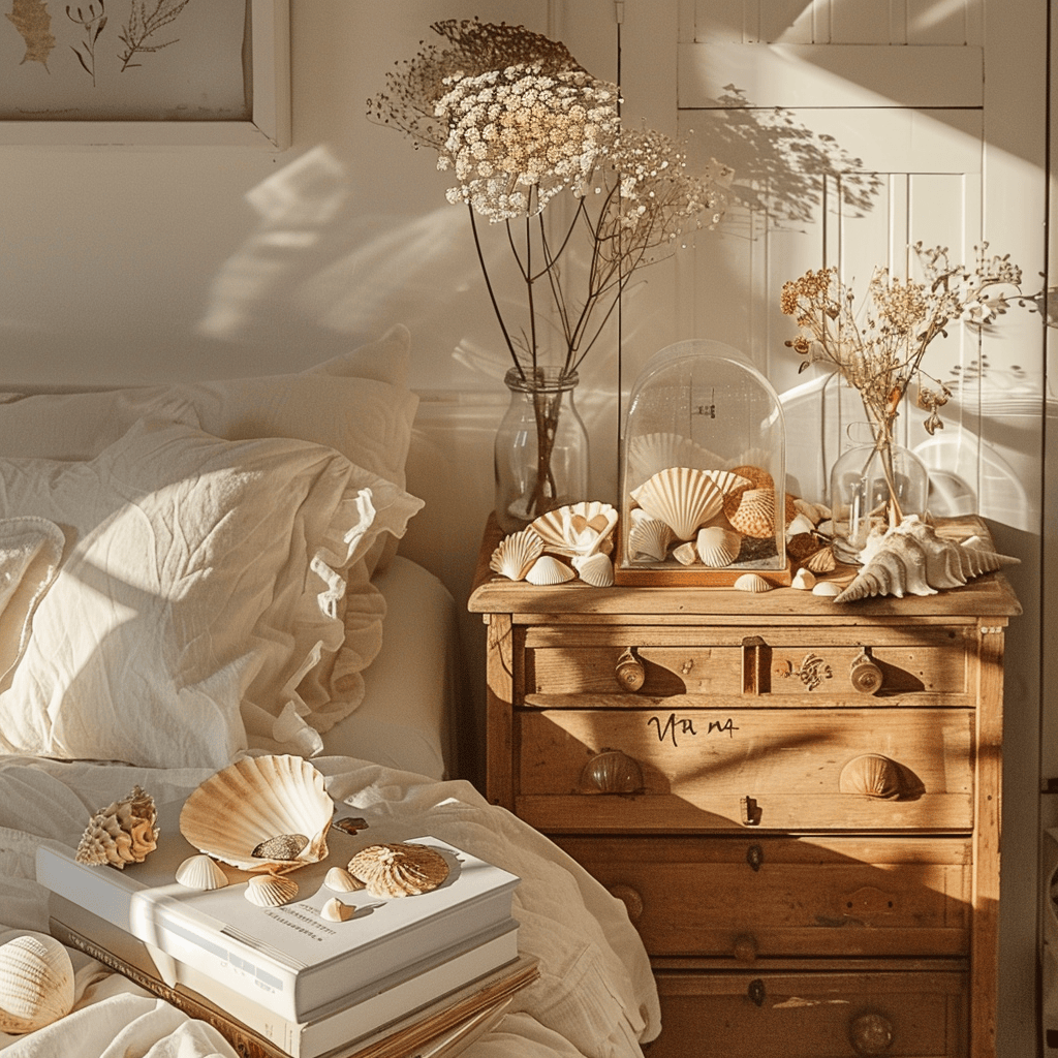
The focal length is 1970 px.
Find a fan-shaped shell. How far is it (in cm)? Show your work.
Location: (259, 811)
Edge pixels: (180, 822), (333, 803)
Size in pixels = √((333 - 180)² + (822 - 803)²) = 154 px
Physical size ≈ 11.8 cm
Distance = focal length · physical size / size in pixels = 1970 · 11.8 / 154 = 150.9 cm
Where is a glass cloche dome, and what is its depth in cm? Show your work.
Location: (702, 472)
Edge pixels: (702, 582), (704, 341)
Size in pixels = √((704 - 702)² + (582 - 341)²) = 241 px
Physical size ≈ 24.3 cm
Distance = focal length · physical size / size in pixels = 1970 · 24.3 / 241 = 198.6 cm
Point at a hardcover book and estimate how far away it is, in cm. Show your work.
Location: (290, 930)
Edge pixels: (40, 879), (501, 930)
Size in pixels = √((501 - 40)² + (930 - 879)²) = 464 px
Physical size ≈ 32.7 cm
Distance = focal length · physical size / size in pixels = 1970 · 32.7 / 464 = 138.8 cm
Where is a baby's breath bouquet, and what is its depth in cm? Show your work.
Location: (533, 163)
Edge pixels: (474, 19), (550, 497)
Size in pixels = √((550 - 474)² + (497 - 19)²) = 484 px
Physical size ≈ 50.7 cm
Distance = focal length · physical size / size in pixels = 1970 · 50.7 / 484 = 206.4 cm
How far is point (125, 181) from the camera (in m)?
2.204
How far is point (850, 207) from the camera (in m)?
2.154
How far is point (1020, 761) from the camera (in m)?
2.206
